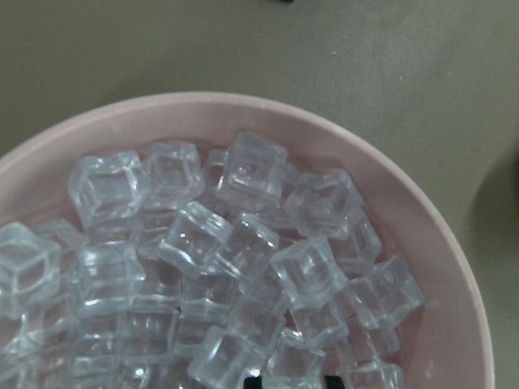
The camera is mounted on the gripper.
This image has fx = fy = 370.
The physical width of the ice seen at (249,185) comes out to 23 millimetres.
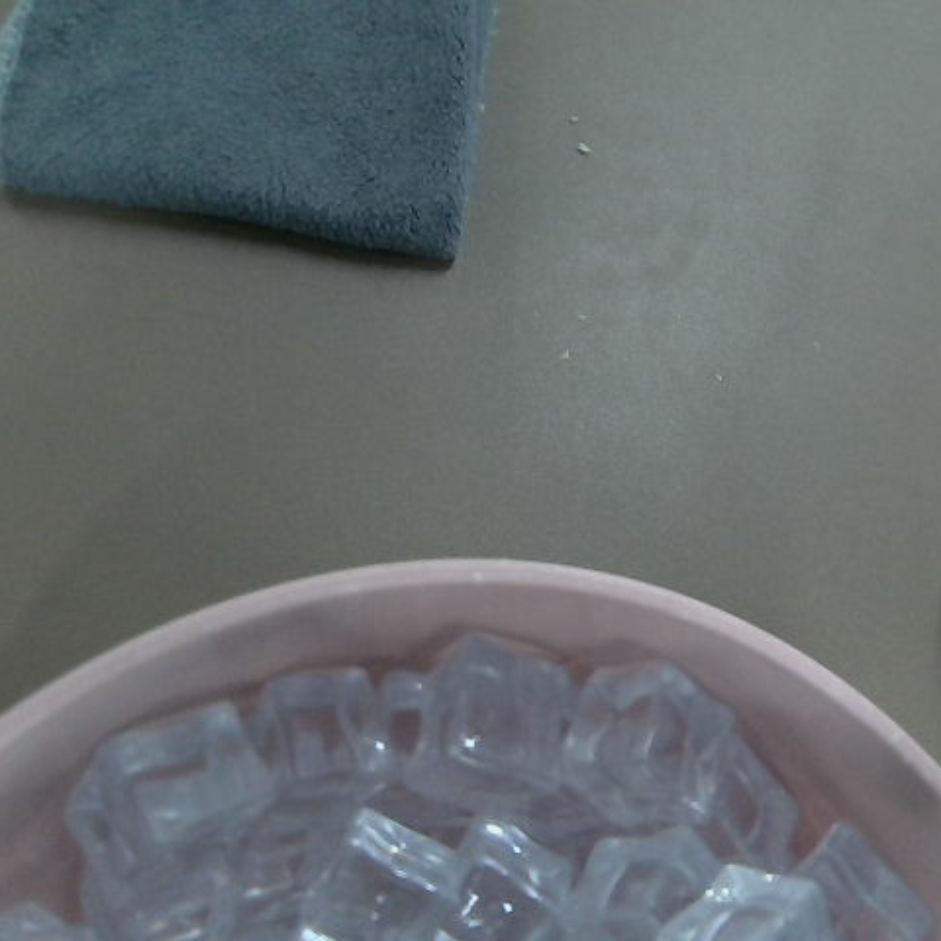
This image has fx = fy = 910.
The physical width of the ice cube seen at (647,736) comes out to 27 millimetres.
